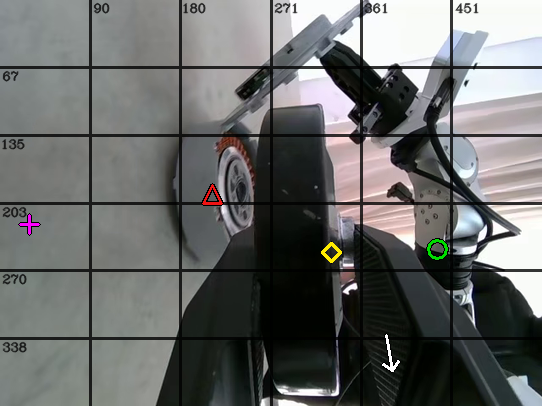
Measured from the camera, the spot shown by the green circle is 0.322 m away.
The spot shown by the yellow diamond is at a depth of 0.073 m.
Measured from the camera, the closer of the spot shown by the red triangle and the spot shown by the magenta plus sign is the spot shown by the magenta plus sign.
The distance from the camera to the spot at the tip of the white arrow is 0.065 m.
